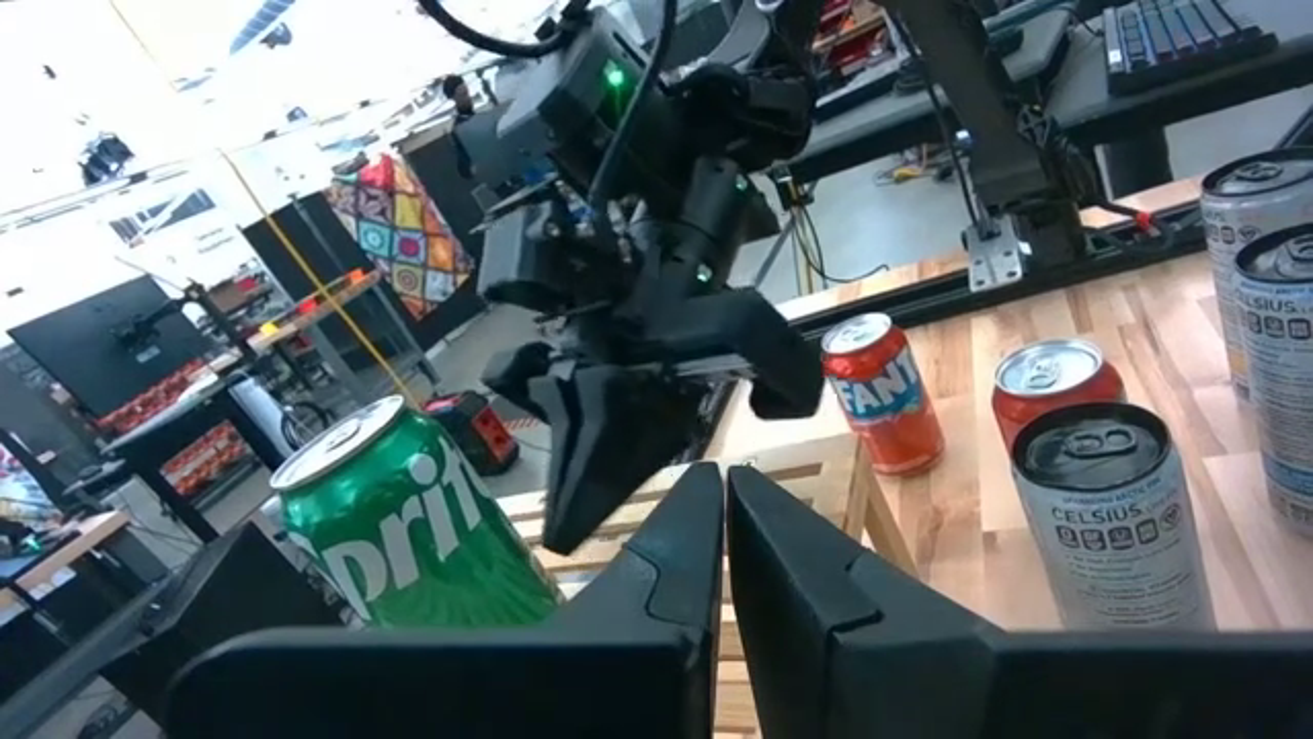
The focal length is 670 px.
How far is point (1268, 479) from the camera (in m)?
0.353
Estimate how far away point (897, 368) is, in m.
0.488
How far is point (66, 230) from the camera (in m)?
4.375
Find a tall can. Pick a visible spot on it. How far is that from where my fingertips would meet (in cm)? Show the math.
Where the fingertips would meet: at (723, 491), depth ~ 11.0 cm
Tall can: at (872, 372), depth ~ 48.7 cm
Forward = object depth - fingertip depth = 48.7 - 11.0 = 37.7 cm
Right of the fingertips ~ 14.4 cm
Down from the fingertips ~ -2.1 cm
Straight-line distance = sqrt(forward**2 + right**2 + down**2) = sqrt(37.7**2 + 14.4**2 + (-2.1)**2) = 40.4 cm
